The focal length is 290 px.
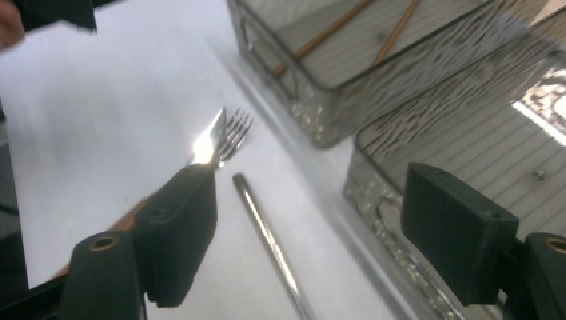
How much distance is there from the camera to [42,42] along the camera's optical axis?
33.1 cm

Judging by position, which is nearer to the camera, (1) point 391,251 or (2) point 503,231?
(2) point 503,231

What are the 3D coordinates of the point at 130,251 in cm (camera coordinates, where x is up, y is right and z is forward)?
(-1.9, -3.2, 6.1)

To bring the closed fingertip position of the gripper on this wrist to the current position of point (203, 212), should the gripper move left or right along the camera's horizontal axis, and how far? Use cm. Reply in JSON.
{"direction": "left", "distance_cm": 3.2}

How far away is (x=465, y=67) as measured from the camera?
0.579ft

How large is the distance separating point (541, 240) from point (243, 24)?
9.55 inches

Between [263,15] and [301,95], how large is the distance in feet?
0.426

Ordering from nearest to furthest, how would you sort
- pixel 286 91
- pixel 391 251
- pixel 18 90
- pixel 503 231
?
pixel 503 231
pixel 391 251
pixel 286 91
pixel 18 90

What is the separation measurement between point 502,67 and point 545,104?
70mm

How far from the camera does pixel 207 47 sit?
1.015 ft

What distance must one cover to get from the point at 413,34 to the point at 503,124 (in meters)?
0.123

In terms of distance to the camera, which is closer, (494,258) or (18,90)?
(494,258)

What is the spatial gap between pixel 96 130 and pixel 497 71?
1.124 ft

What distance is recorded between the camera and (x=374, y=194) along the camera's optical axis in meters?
0.170

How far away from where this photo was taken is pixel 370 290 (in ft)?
0.638

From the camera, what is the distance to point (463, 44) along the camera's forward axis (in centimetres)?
23.0

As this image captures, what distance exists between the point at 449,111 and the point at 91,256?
251 millimetres

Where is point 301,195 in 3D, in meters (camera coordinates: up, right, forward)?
(-0.028, 0.015, 0.228)

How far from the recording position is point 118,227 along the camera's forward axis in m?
0.215

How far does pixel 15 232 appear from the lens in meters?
0.237

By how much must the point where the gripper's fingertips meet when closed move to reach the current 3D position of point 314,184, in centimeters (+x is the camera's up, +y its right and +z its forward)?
(-1.3, 1.7, 11.9)

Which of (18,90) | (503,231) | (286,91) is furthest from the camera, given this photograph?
(18,90)

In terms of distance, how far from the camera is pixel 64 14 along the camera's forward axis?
16.6 cm

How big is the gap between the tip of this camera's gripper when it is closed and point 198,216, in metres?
0.046

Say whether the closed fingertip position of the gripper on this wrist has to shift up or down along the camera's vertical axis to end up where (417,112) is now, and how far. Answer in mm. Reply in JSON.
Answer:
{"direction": "up", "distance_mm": 38}

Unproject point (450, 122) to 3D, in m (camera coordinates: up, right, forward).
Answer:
(0.032, 0.142, 0.245)

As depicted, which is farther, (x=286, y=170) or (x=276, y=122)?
(x=276, y=122)
